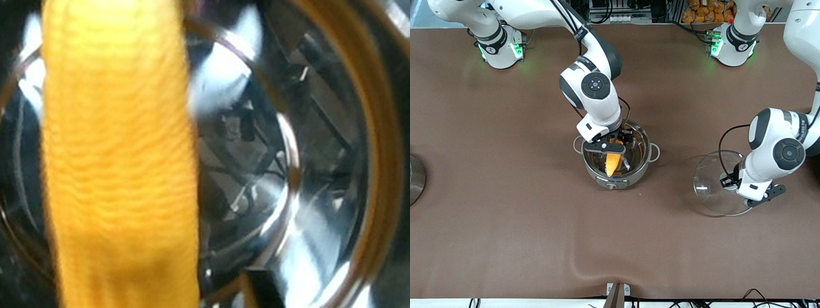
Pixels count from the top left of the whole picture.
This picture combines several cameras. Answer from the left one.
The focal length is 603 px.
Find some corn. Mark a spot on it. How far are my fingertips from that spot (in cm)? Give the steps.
Where the fingertips would meet: at (106, 289), depth: about 16.4 cm
Corn: at (115, 147), depth: about 16.6 cm
Ahead = object depth - fingertip depth = 16.6 - 16.4 = 0.2 cm
Right of the fingertips: about 0.2 cm
Down from the fingertips: about -3.9 cm
Total distance = sqrt(ahead^2 + right^2 + down^2) = sqrt(0.2^2 + 0.2^2 + (-3.9)^2) = 3.9 cm
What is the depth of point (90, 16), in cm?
15.6
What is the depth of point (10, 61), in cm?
21.6
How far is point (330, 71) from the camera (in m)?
0.199
